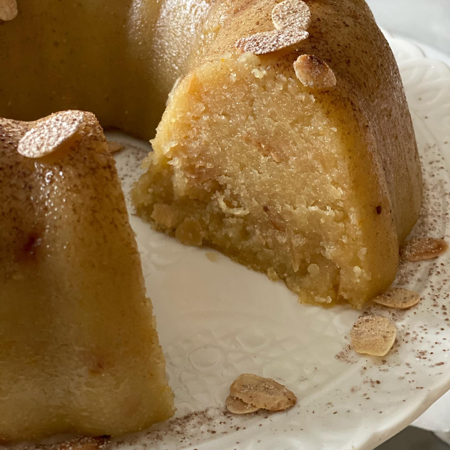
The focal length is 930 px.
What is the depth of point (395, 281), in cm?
26.1
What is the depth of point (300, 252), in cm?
26.2
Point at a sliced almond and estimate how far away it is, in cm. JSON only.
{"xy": [270, 41], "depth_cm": 24.5}
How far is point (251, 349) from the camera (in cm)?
24.3
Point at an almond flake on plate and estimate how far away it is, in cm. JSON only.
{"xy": [50, 133], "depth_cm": 21.4}
